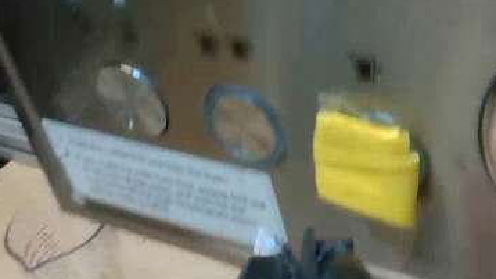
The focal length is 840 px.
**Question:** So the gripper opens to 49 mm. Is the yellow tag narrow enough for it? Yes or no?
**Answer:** yes

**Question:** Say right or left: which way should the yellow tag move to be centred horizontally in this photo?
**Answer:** left

